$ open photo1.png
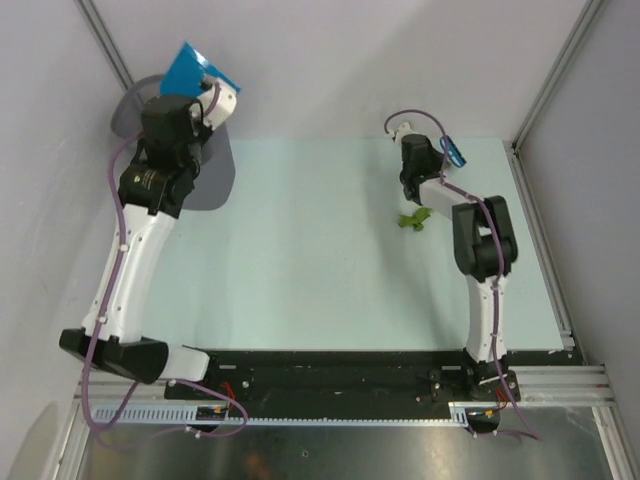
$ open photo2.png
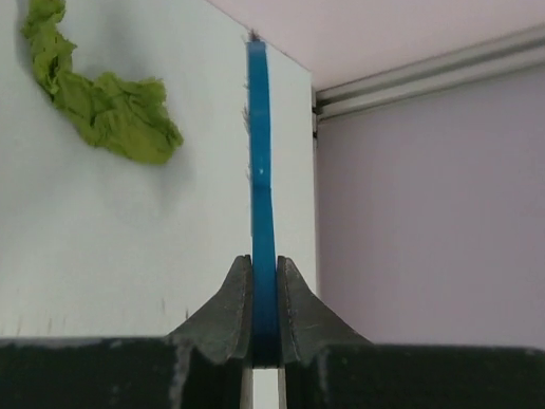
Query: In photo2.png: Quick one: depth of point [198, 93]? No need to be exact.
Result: 30 centimetres
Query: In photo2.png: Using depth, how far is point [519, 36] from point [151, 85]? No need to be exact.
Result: 32 centimetres
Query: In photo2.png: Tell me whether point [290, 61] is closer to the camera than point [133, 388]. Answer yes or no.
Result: no
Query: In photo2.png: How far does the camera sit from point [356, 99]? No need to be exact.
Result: 47 centimetres
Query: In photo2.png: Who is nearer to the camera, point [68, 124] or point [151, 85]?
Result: point [68, 124]
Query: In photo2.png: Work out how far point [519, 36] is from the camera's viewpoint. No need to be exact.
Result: 37 centimetres
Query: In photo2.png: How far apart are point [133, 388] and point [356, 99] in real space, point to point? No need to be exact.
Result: 47 centimetres
